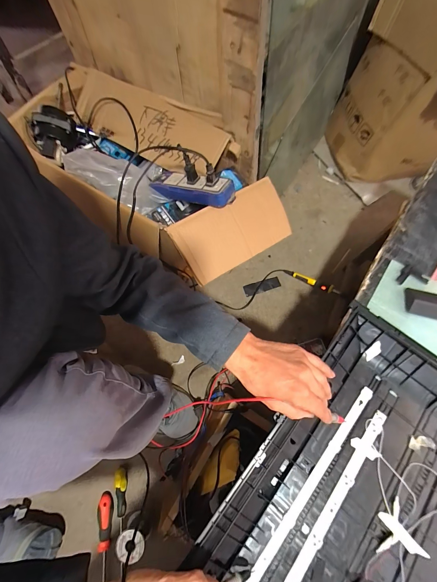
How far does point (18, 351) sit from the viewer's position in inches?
8.60

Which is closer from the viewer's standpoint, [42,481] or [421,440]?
[42,481]

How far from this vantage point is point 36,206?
0.708 ft

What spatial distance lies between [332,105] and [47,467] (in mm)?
1173

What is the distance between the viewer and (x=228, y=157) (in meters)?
0.59

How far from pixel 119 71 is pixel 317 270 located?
719 millimetres

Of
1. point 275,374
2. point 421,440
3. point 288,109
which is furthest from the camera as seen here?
point 288,109

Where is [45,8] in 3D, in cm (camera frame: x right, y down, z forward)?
(-54.3, -88.5, 75.9)

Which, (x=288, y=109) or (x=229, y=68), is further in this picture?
(x=288, y=109)

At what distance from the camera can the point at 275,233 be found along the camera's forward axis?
1.704ft

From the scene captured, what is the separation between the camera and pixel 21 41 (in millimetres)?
829

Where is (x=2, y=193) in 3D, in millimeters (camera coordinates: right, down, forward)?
(-161, -73, 181)

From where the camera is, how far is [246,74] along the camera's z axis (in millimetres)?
409

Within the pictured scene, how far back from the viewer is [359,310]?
0.40 m

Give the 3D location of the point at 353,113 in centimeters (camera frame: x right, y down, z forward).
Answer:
(42.6, -56.1, 76.6)

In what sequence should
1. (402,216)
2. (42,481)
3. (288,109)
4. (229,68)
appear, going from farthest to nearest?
(288,109)
(402,216)
(229,68)
(42,481)

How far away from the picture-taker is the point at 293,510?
33.5cm

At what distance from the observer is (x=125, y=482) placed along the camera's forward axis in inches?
22.87

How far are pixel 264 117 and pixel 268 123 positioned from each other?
0.085ft

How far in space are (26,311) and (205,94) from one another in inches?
19.92

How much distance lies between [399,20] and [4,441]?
3.511 ft

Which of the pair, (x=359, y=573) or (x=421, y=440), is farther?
(x=421, y=440)

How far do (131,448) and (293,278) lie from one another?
617 mm
